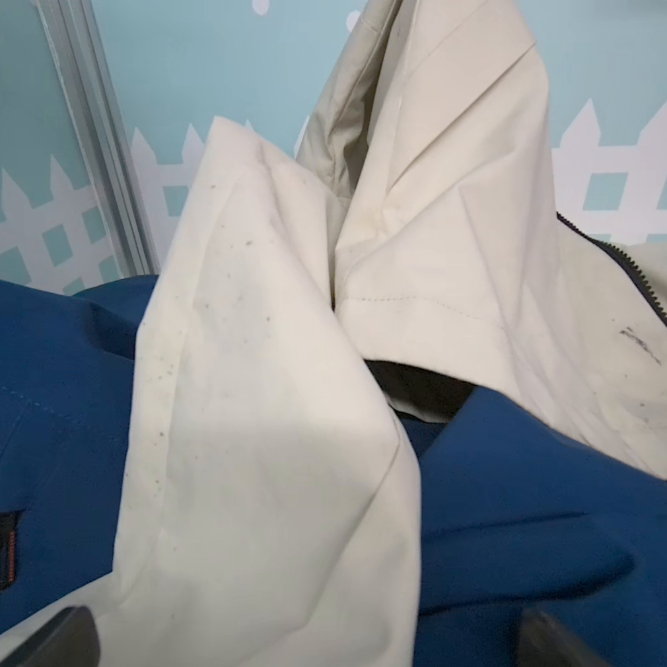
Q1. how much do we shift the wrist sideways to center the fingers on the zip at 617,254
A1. right by 0.194 m

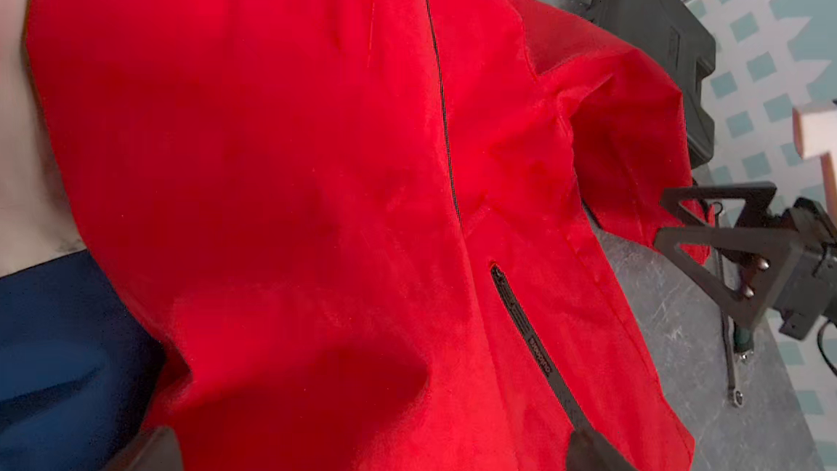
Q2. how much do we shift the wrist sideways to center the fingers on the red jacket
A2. left by 0.013 m

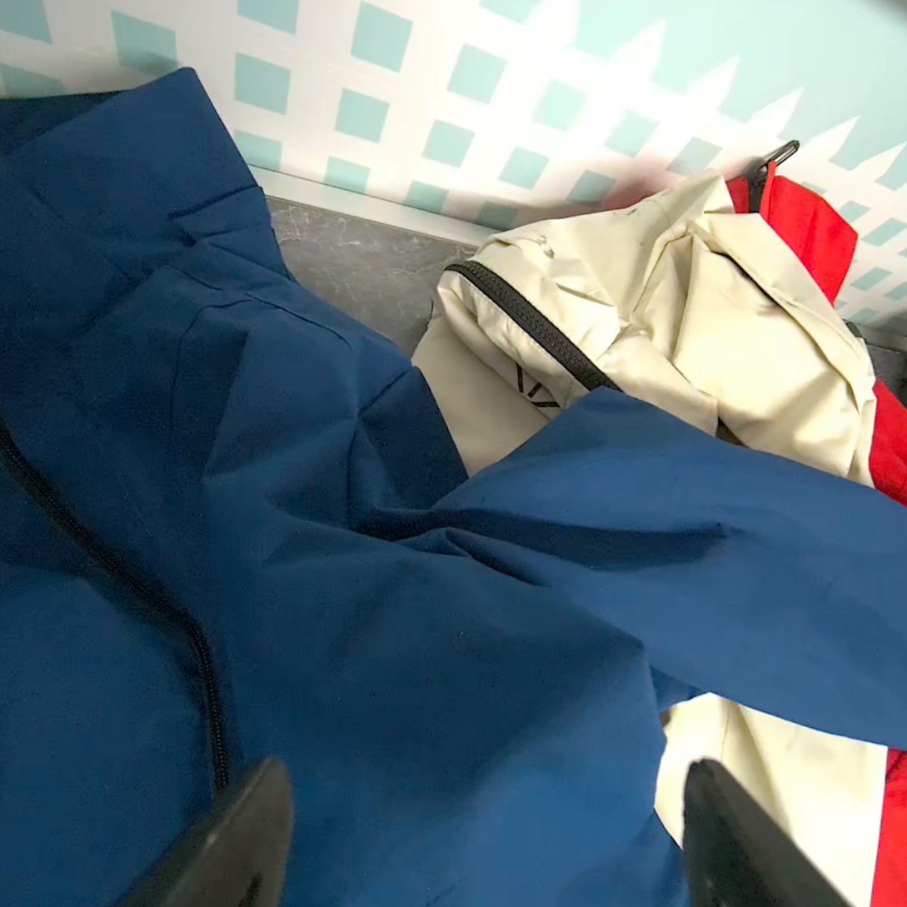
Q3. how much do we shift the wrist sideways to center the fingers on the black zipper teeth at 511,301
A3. right by 0.016 m

